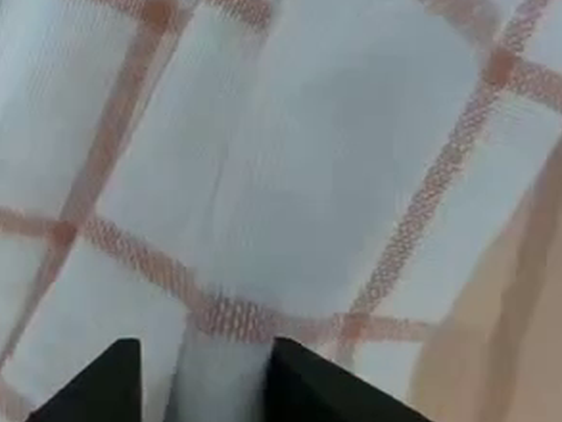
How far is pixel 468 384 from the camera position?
7.46 inches

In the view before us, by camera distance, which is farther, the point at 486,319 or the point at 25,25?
the point at 486,319

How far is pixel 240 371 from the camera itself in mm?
109

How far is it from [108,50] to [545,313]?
0.462ft

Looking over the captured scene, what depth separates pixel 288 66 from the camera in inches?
4.58

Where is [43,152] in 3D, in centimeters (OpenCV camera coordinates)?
(-5.6, -1.4, 14.1)

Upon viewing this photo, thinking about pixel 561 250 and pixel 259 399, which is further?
pixel 561 250

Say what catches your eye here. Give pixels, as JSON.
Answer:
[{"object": "towel", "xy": [210, 401]}]

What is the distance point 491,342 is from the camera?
0.189 metres

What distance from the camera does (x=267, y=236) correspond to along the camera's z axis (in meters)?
0.114

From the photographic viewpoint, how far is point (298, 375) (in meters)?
0.090

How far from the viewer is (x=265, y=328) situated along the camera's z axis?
112 millimetres

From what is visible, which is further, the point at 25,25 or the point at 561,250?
the point at 561,250

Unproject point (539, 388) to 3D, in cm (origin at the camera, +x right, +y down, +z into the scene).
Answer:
(7.4, 5.2, 19.5)

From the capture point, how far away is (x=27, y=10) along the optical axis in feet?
0.443

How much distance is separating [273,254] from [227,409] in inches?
1.14

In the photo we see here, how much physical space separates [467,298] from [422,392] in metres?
0.030
